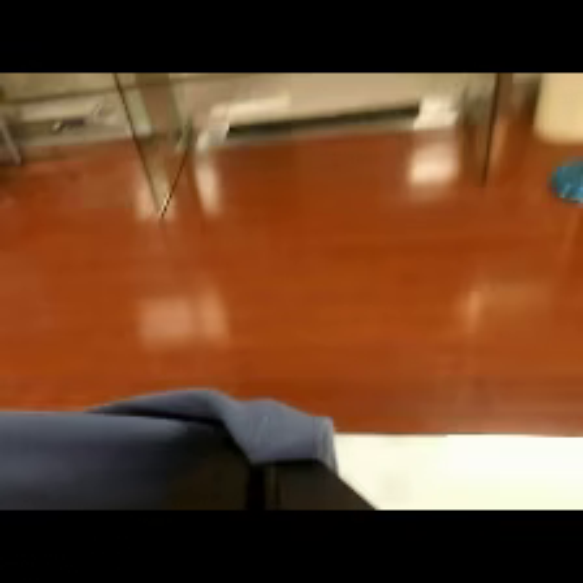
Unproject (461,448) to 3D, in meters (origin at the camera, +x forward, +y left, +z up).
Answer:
(0.788, -0.276, -0.165)

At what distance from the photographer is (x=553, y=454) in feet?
2.515

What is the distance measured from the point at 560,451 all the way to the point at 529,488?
72mm

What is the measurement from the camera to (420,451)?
0.792m

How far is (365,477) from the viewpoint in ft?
2.528

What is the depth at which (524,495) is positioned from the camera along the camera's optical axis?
2.408 feet

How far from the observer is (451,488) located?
75.2 centimetres

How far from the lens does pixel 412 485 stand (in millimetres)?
754

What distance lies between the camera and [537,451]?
77.2cm

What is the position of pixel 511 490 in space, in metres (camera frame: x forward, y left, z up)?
(0.741, -0.320, -0.207)

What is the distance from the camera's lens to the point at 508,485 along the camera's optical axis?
2.449 feet

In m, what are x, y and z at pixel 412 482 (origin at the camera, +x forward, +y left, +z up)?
(0.756, -0.202, -0.201)

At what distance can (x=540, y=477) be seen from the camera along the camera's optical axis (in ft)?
2.452
